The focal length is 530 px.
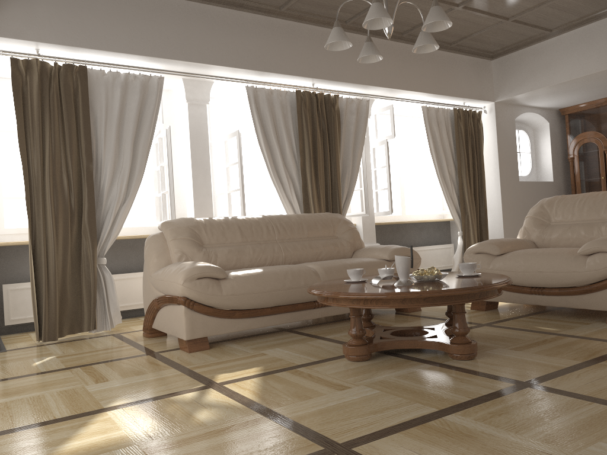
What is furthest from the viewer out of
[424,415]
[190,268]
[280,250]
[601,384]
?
[280,250]

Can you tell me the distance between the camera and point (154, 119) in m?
4.66

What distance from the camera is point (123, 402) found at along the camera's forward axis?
2353 mm

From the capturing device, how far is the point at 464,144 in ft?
21.9

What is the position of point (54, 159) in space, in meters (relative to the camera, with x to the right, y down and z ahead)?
(-1.96, -0.53, 4.12)

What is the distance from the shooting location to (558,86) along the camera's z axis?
20.9 feet

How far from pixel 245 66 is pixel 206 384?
10.9 feet

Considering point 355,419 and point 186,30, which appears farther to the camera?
point 186,30

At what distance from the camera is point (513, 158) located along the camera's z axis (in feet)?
23.4

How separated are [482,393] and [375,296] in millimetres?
654

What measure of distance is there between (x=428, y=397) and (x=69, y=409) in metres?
1.54

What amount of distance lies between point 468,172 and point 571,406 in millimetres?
5134

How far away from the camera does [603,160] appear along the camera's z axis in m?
7.22

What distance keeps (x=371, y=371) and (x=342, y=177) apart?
344cm

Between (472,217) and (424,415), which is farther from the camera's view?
(472,217)

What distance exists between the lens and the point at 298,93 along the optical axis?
213 inches

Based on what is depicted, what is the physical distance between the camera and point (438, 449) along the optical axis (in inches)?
64.6

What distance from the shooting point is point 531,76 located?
256 inches

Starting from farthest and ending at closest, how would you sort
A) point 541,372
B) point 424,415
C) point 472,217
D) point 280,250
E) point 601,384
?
point 472,217 > point 280,250 > point 541,372 > point 601,384 > point 424,415

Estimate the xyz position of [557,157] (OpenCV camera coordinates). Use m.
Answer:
(3.72, -1.03, 7.70)

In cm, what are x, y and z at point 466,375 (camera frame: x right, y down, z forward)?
(75, 69, 243)

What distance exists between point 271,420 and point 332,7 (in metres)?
4.27

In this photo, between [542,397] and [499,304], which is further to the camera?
[499,304]
